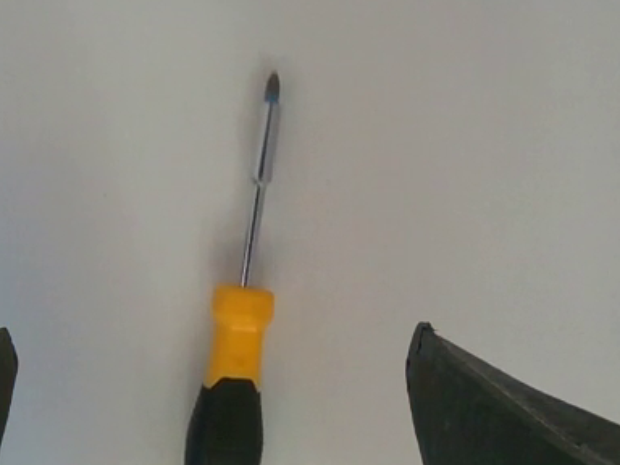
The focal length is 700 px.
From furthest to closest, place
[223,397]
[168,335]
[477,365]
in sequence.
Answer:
[168,335]
[223,397]
[477,365]

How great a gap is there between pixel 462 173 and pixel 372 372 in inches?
3.66

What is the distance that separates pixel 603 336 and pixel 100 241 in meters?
0.221

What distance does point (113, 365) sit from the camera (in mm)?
294

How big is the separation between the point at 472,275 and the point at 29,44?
0.211 metres

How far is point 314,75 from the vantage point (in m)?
0.296

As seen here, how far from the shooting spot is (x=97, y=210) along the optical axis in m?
0.289

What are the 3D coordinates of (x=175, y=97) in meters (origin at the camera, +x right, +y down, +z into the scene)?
(-0.057, -0.056, 0.290)

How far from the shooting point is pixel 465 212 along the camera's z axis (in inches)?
12.11

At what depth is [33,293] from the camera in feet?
0.945

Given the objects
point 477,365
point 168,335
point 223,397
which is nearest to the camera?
point 477,365

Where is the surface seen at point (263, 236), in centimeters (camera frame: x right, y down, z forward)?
(-2.1, 0.2, 29.8)

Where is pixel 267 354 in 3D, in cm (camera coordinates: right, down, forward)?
(-1.9, 5.3, 30.1)

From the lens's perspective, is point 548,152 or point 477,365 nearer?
point 477,365

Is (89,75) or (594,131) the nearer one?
(89,75)

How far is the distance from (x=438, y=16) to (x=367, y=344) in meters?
0.140

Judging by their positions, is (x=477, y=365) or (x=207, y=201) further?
(x=207, y=201)

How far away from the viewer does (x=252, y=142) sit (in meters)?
0.295

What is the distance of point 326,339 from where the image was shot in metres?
0.304

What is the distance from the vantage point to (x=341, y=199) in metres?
0.301

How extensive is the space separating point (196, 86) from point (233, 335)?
0.105m

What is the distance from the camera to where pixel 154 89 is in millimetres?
289

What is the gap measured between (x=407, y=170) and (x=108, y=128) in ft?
0.417
